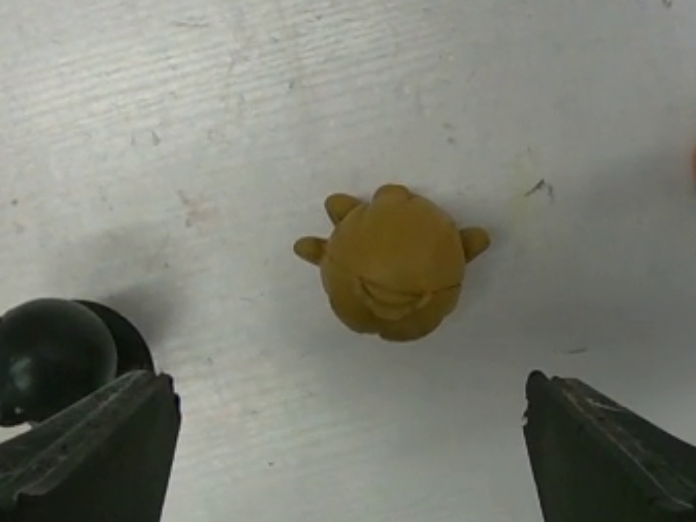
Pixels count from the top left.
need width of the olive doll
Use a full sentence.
The olive doll has a width of 0.034 metres.
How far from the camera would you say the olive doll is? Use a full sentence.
In this image, the depth of the olive doll is roughly 0.188 metres.
